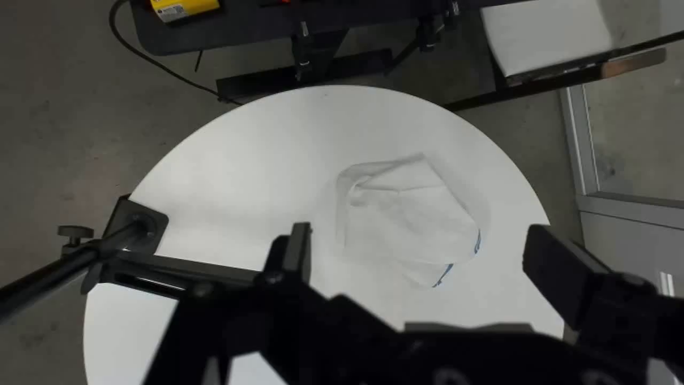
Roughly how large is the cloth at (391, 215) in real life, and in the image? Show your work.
Physical size ≈ 27.8 cm
Opposite edges: (352, 166), (441, 279)
Size in pixels = √((441 − 352)² + (279 − 166)²) = 144 px
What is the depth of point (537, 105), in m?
1.674
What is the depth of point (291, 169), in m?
0.703
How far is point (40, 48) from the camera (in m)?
1.230
